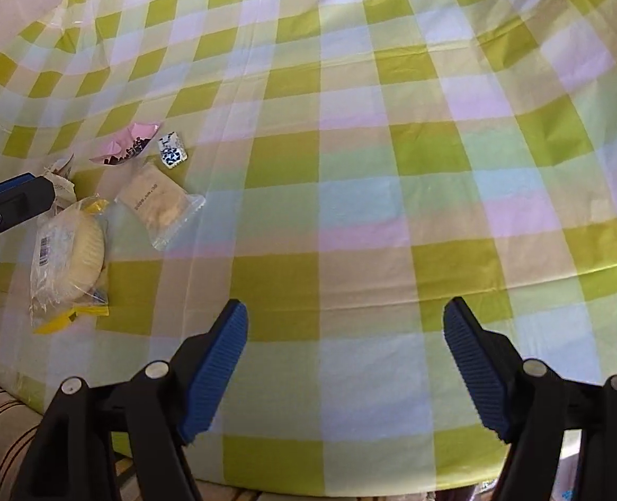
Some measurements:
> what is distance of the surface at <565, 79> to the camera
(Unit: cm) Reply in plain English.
The surface at <565, 79> is at a depth of 18.0 centimeters.
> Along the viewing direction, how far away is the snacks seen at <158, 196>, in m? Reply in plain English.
The snacks seen at <158, 196> is at a depth of 0.227 meters.
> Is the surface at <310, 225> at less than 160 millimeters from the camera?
No
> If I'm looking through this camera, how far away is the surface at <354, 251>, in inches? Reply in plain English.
In this image, the depth of the surface at <354, 251> is roughly 7.8 inches.
